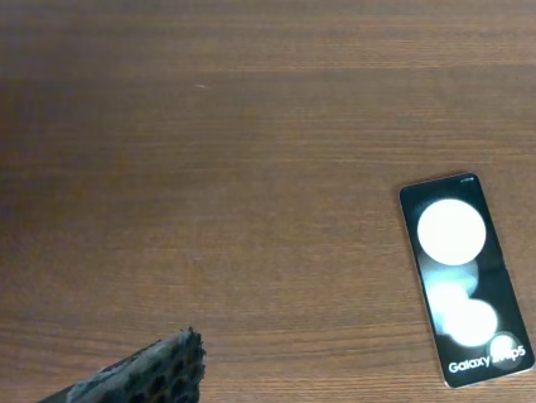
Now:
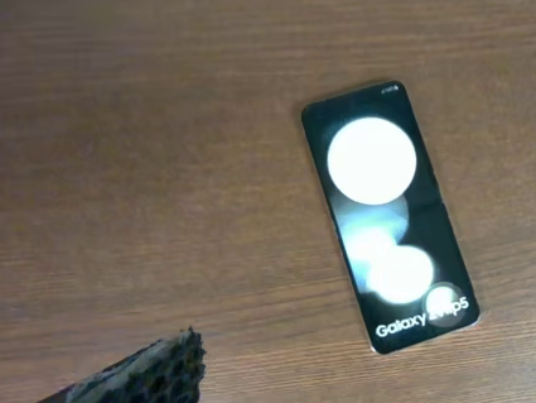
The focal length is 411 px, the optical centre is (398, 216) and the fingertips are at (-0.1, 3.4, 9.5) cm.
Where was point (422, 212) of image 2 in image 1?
[489, 274]
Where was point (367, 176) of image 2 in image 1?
[447, 242]
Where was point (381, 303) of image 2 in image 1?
[454, 345]
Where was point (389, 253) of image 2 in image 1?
[461, 304]
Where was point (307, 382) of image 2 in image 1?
out of view
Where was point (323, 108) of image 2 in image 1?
[416, 189]
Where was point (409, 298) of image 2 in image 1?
[476, 343]
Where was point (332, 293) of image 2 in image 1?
[414, 334]
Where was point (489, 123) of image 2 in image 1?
out of view
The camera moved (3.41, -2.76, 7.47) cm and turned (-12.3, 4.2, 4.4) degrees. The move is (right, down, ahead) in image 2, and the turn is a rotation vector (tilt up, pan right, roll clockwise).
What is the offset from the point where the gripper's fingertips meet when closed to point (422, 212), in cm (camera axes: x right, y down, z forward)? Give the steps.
Match in image 1: (489, 274)
Lens distortion: small
Corrected for the turn = (489, 274) rotated by (12.3, -4.2, -4.4) degrees = (458, 179)
Parallax in x = 458 − 422 = 36 px
Pixels from centre = 458 − 398 = 60 px
Depth = (focal length × move right − pixels from centre × move ahead) / parallax = (411 × 3.41 − 60 × 7.47) / 36 = (1401.51 − 448.2) / 36 = 953.31 / 36 = 26.5 cm
Right of the camera = (x − centre x) × depth / focal length = (422 − 398) × 26.5 / 411 = 1.5 cm
Down from the camera = (y − centre y) × depth / focal length = (212 − 216) × 26.5 / 411 = -0.3 cm
From the fingertips = (right, down, depth) − fingertips = (1.5, -0.3, 26.5) − (-0.1, 3.4, 9.5) = (1.6, -3.7, 17.0) cm
Between the fingers? no
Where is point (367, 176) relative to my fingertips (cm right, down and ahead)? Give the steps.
Match in image 1: (447, 242)
Lens distortion: small
Corrected for the turn = (447, 242) rotated by (12.3, -4.2, -4.4) degrees = (415, 151)
Parallax in x = 415 − 367 = 48 px
Pixels from centre = 415 − 398 = 17 px
Depth = (focal length × move right − pixels from centre × move ahead) / parallax = (411 × 3.41 − 17 × 7.47) / 48 = (1401.51 − 126.99) / 48 = 1274.52 / 48 = 26.6 cm
Right of the camera = (x − centre x) × depth / focal length = (367 − 398) × 26.6 / 411 = -2.0 cm
Down from the camera = (y − centre y) × depth / focal length = (176 − 216) × 26.6 / 411 = -2.6 cm
From the fingertips = (right, down, depth) − fingertips = (-2.0, -2.6, 26.6) − (-0.1, 3.4, 9.5) = (-1.9, -6.0, 17.1) cm
Between the fingers? no
